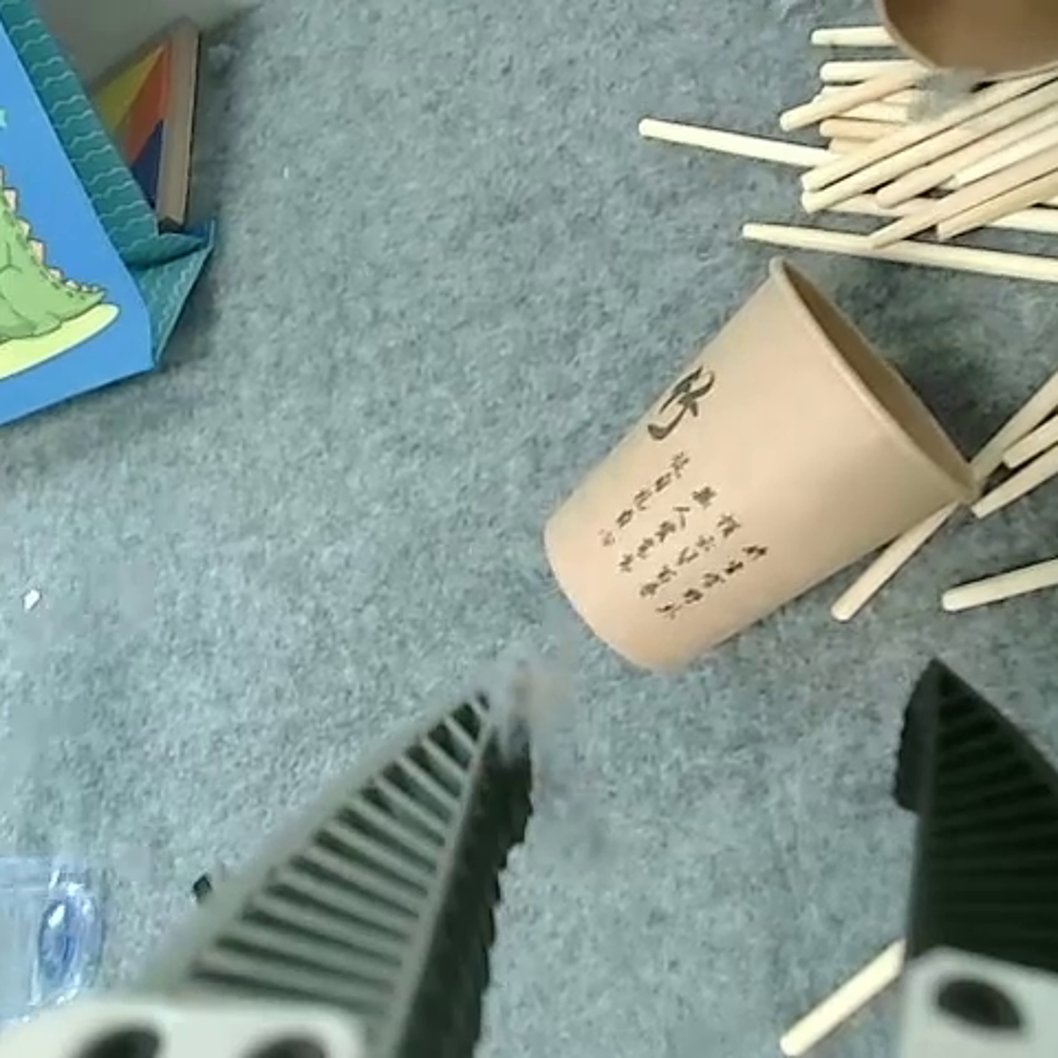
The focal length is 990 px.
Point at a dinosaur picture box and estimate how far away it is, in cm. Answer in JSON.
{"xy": [27, 314], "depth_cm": 42.2}
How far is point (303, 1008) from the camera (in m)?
0.078
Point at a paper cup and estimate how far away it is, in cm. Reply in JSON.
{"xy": [785, 452], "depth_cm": 21.1}
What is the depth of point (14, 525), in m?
0.471
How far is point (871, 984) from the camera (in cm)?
23.6
